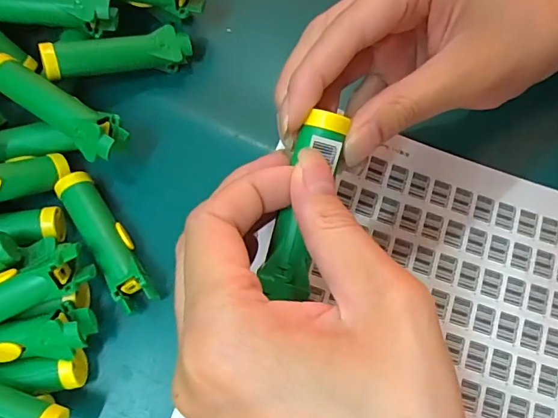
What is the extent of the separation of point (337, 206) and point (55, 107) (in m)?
0.164

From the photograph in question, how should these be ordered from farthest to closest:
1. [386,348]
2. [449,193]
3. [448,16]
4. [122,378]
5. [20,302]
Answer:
[449,193], [122,378], [20,302], [448,16], [386,348]

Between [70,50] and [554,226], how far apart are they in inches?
11.20

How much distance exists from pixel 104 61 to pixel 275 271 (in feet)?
0.532

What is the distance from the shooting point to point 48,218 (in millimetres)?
243

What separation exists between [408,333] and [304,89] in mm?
96

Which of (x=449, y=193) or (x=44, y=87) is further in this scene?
(x=449, y=193)

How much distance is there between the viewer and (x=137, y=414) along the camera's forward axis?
0.235 metres

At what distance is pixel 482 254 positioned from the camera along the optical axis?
0.844 ft

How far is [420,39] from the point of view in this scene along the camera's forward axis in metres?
0.208

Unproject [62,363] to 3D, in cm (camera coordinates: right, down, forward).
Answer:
(-10.2, 7.3, 22.0)

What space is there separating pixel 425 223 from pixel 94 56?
20.4 centimetres

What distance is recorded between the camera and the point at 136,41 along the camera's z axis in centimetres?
26.2

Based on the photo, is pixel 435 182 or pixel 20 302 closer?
pixel 20 302

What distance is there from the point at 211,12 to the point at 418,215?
0.183 meters

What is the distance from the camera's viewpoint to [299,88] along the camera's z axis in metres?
0.174

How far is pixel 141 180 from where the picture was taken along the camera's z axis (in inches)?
10.77

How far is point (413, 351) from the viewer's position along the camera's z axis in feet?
0.399

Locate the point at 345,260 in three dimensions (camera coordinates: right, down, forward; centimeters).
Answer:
(2.0, 1.6, 14.1)

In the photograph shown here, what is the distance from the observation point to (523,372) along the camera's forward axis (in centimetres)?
24.3

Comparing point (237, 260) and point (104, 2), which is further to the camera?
point (104, 2)

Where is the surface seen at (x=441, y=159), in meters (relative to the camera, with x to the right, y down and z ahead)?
(0.093, -0.029, 0.267)

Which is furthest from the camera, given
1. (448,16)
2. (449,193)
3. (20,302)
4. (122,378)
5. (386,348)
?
(449,193)
